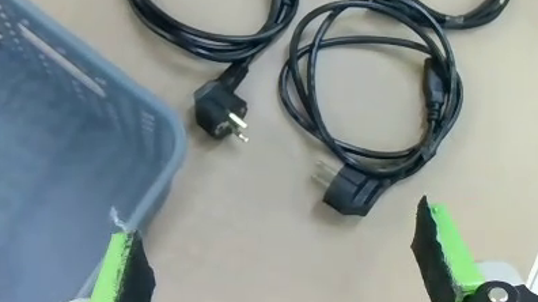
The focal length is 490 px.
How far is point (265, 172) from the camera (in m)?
0.39
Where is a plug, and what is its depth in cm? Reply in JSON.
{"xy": [353, 191], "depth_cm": 35.9}
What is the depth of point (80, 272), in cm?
33.0
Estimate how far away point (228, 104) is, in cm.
36.5
